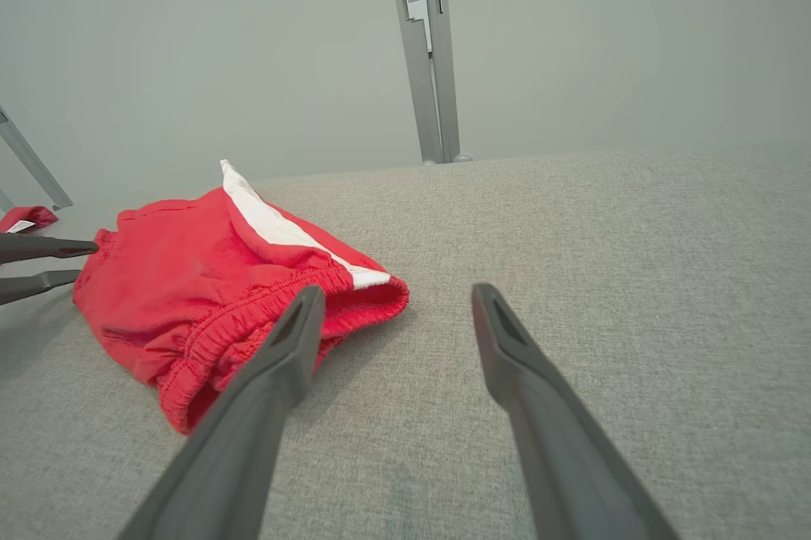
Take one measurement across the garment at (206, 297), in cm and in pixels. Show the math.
True size ≈ 15.0 cm
Edges: (112, 358), (316, 226)
Apparent size = sqrt((316 - 112)^2 + (358 - 226)^2) = 243 px
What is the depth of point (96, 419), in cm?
20.3
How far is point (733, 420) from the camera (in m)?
0.137
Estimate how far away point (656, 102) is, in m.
0.535
